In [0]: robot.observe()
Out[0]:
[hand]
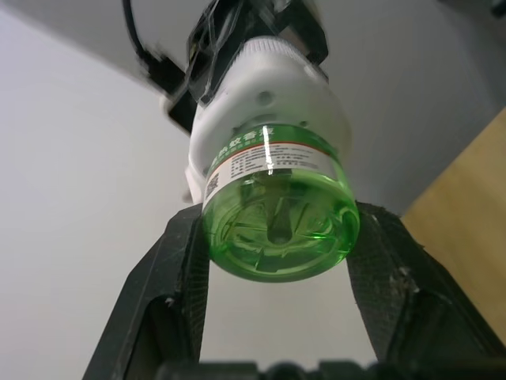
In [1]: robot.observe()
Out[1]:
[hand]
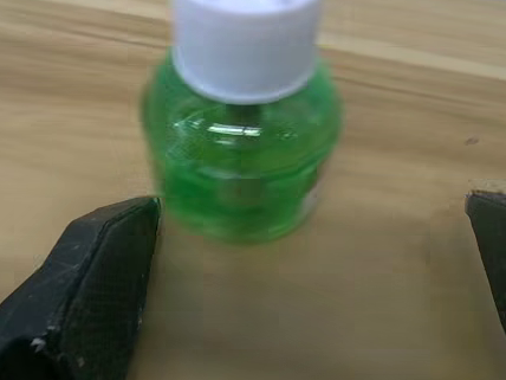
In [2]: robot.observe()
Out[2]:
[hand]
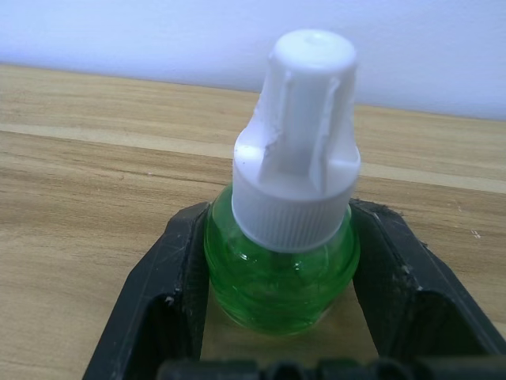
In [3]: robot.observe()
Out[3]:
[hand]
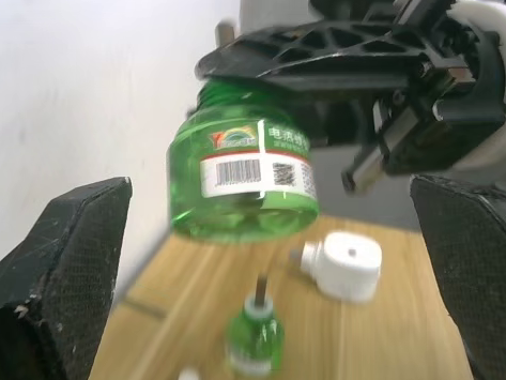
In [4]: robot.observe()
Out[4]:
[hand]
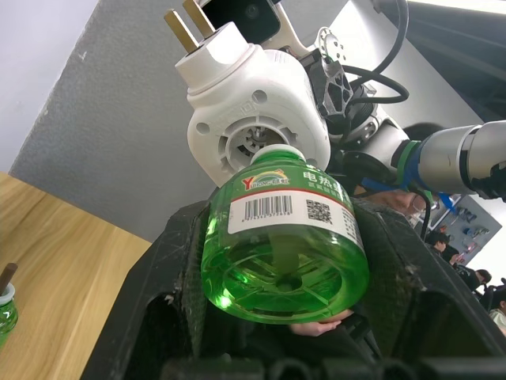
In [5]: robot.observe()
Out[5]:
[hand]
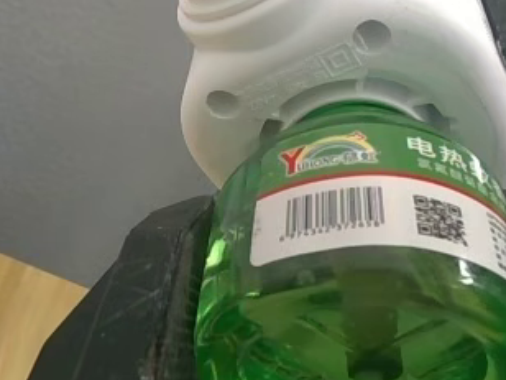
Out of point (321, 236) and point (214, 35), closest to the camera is point (321, 236).
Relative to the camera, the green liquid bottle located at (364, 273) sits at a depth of 6 cm.
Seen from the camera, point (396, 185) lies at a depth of 7 cm.
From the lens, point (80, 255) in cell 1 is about 7 cm away.
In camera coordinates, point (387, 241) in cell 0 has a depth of 7 cm.
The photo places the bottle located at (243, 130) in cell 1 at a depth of 8 cm.
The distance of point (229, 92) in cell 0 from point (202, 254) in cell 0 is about 5 cm.
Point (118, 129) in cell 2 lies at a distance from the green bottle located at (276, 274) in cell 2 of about 12 cm.
